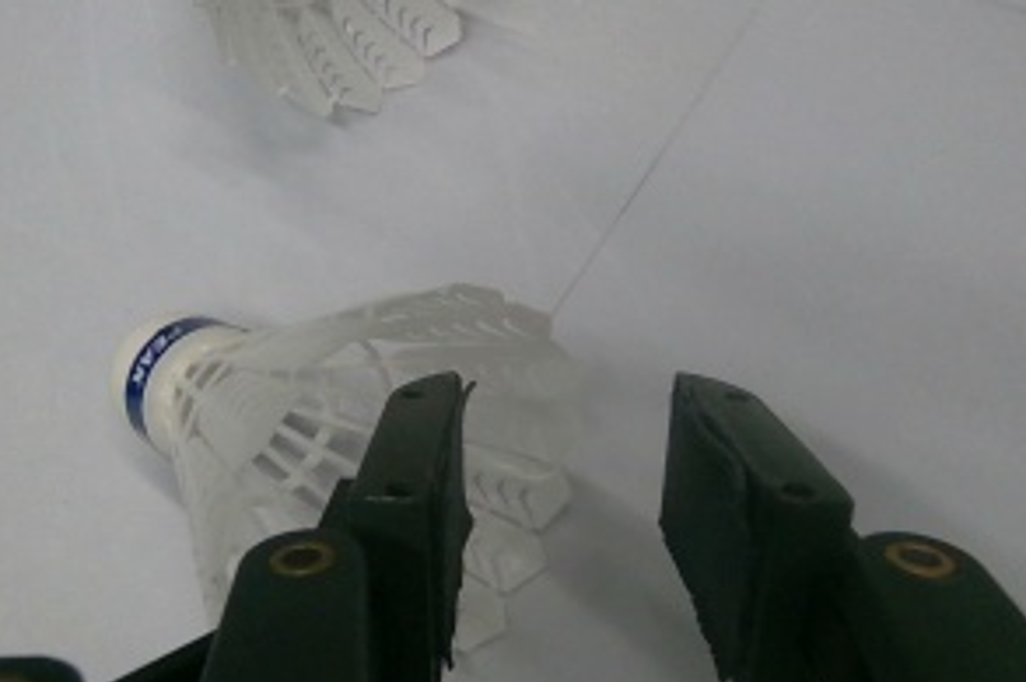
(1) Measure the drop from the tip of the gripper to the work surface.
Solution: 0.8 in
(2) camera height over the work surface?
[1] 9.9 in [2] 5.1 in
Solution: [2] 5.1 in
